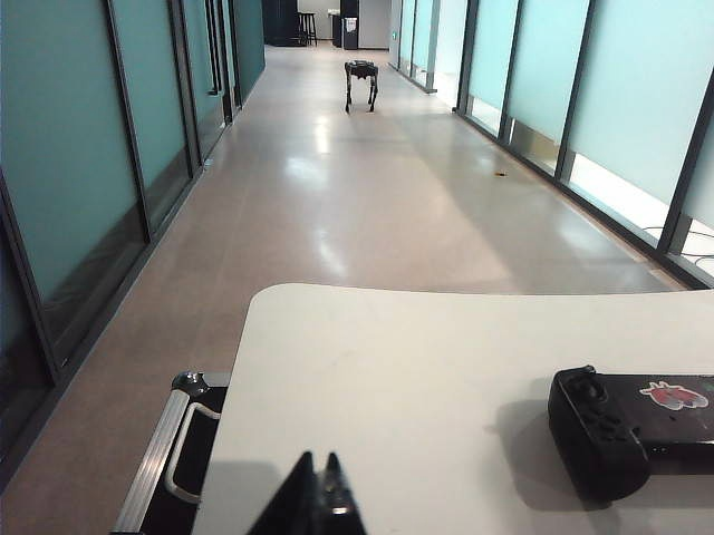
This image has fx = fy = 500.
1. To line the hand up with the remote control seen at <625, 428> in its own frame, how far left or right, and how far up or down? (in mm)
right: 192 mm; down: 197 mm
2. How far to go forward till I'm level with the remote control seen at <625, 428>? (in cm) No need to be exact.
20 cm
